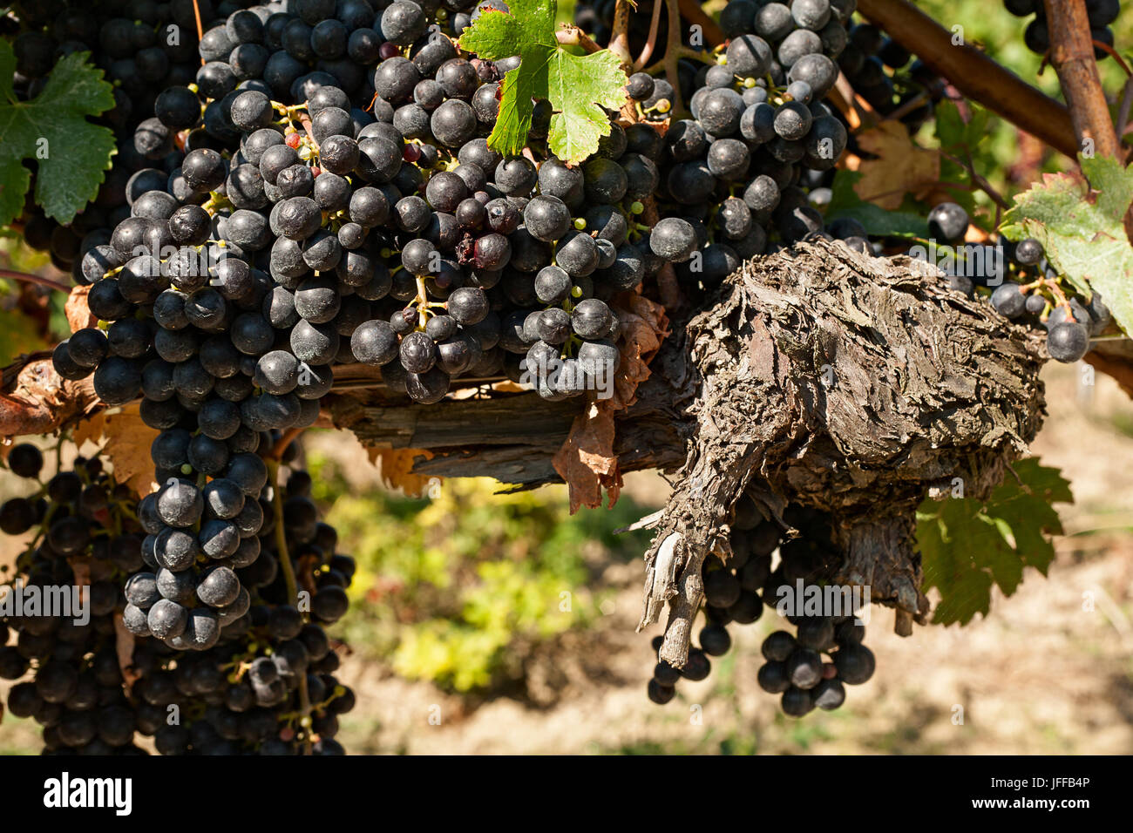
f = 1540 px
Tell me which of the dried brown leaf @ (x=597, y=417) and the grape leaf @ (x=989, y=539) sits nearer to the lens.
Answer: The dried brown leaf
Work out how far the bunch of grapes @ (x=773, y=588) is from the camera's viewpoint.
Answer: 0.609 m
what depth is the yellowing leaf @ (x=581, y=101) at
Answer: 0.497 m
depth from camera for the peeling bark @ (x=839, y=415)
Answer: 0.530 m
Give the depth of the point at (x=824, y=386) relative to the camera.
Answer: 0.531 m
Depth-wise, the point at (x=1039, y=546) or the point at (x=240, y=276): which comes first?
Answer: The point at (x=240, y=276)
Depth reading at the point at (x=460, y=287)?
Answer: 0.507 m
